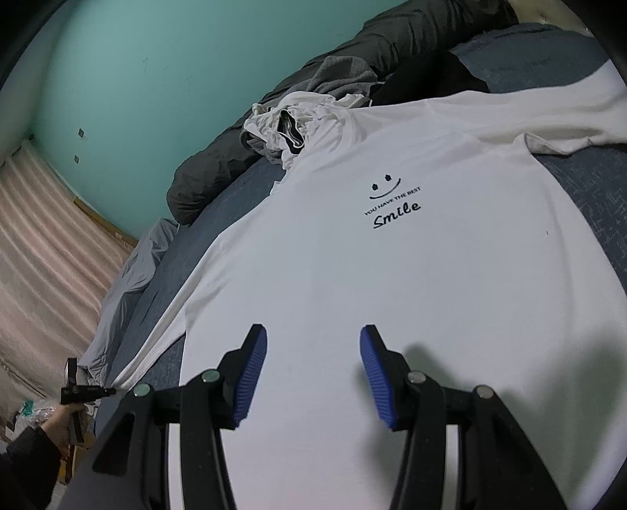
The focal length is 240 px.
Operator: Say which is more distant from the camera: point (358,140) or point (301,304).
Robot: point (358,140)
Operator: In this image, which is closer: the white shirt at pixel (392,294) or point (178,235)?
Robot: the white shirt at pixel (392,294)
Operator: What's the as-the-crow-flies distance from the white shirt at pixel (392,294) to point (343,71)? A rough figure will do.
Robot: about 22 inches
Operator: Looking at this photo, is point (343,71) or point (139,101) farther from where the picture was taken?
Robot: point (139,101)
